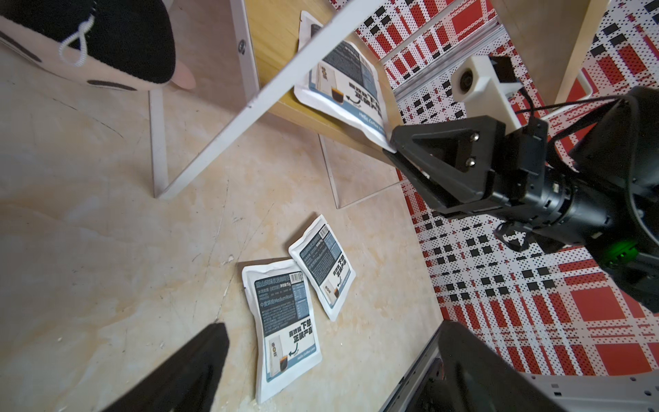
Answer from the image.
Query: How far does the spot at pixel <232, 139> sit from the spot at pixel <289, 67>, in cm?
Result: ~6.9 cm
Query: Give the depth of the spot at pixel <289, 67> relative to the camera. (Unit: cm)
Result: ~11.8 cm
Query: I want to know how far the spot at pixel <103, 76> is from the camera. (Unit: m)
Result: ~0.174 m
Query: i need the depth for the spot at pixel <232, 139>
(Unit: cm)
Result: ~16.2 cm
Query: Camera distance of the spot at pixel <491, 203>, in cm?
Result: ~17.9 cm
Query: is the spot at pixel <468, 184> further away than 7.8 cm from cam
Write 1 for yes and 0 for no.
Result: 1
